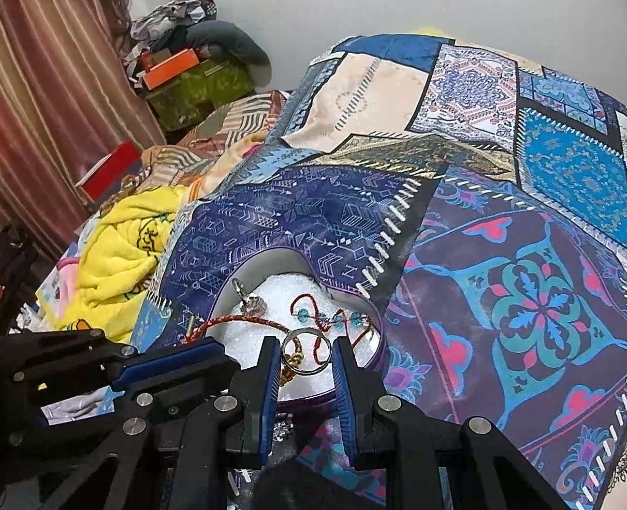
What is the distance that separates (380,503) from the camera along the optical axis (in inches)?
4.33

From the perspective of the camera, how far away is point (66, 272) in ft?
1.68

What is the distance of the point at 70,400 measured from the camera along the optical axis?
31.2 cm

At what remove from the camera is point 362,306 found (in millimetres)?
158

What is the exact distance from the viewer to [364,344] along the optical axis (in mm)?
144

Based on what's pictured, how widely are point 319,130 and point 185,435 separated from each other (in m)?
0.44

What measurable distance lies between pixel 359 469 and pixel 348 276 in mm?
137

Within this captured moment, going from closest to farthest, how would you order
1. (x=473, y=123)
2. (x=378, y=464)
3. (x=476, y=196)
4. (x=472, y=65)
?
(x=378, y=464) < (x=476, y=196) < (x=473, y=123) < (x=472, y=65)

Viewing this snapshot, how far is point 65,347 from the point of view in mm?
104

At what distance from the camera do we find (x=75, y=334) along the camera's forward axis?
0.12 metres

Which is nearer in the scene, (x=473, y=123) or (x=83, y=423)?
(x=83, y=423)

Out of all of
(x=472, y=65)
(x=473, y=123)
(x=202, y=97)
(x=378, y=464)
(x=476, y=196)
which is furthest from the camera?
(x=202, y=97)

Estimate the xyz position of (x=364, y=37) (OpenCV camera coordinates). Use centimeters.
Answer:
(12.1, -50.3, 54.9)

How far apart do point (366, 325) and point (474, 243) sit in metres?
0.09

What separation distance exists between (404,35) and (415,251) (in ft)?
2.01

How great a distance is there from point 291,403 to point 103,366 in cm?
9.3

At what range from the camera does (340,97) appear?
463mm

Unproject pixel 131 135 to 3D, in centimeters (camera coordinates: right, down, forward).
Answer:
(-106.4, -72.6, 142.9)

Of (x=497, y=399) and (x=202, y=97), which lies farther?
(x=202, y=97)

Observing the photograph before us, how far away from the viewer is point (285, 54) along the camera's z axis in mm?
1336

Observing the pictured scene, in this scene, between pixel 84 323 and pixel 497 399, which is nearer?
pixel 497 399

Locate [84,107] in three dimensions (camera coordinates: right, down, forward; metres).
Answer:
(-1.285, -0.877, 1.175)

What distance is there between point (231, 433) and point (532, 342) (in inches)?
6.10
